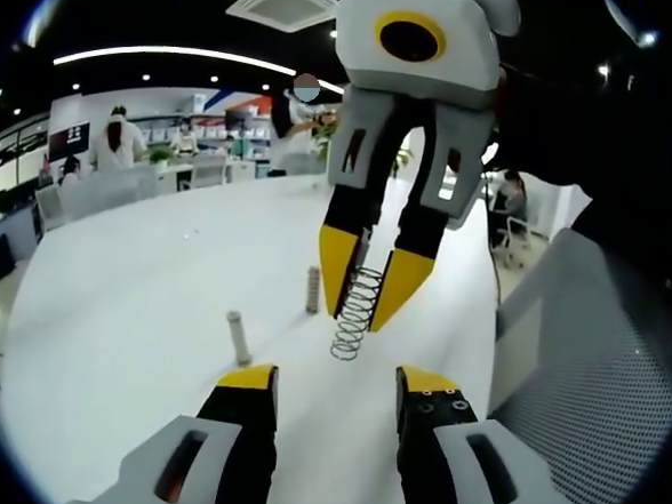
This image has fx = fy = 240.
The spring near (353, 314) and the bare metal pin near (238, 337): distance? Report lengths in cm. They're about 11.2cm apart.
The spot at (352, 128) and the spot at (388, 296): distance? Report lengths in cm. They're about 9.1cm apart.
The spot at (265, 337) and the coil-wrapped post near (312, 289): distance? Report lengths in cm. They're about 7.4cm apart.
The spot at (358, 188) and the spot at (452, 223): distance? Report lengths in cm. They're about 5.0cm apart.
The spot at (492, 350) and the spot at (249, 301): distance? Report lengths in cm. They're about 31.0cm apart.
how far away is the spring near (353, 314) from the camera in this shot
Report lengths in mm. Its depth is about 124mm.
